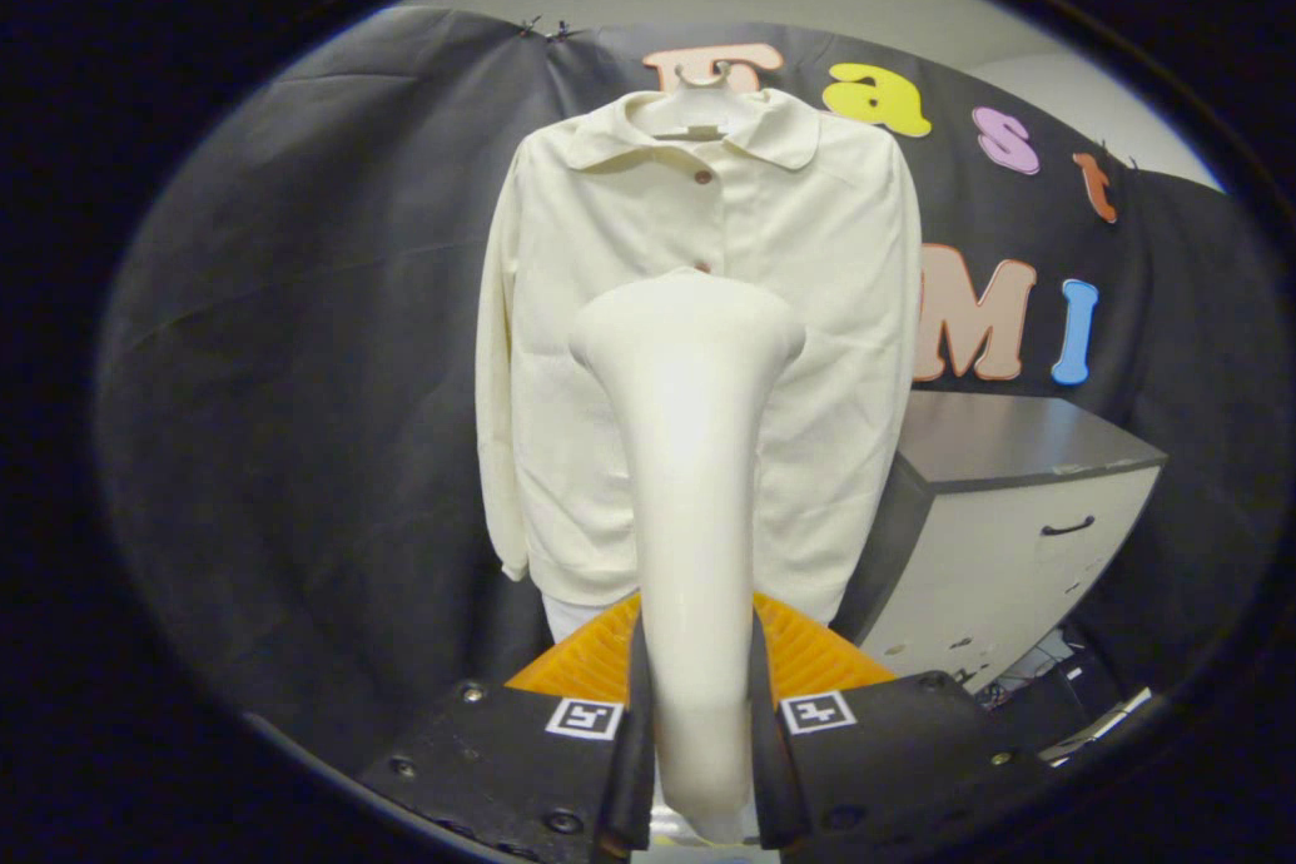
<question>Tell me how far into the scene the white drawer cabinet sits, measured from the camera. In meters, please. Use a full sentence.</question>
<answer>Measured from the camera, the white drawer cabinet is 0.338m away.</answer>
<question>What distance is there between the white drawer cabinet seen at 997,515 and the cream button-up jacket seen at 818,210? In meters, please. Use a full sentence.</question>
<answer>The cream button-up jacket seen at 818,210 lies at a distance from the white drawer cabinet seen at 997,515 of about 0.380m.</answer>
